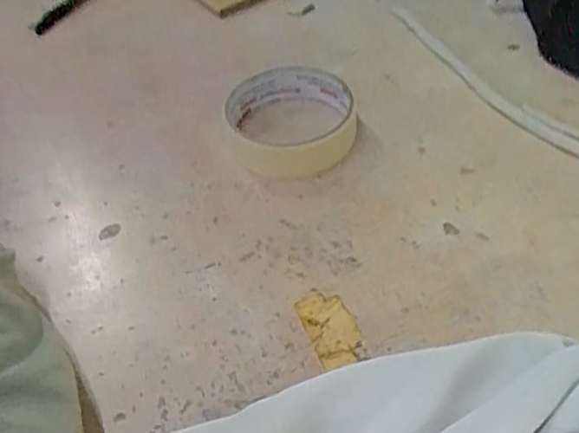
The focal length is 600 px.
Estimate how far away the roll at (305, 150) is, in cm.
36.6
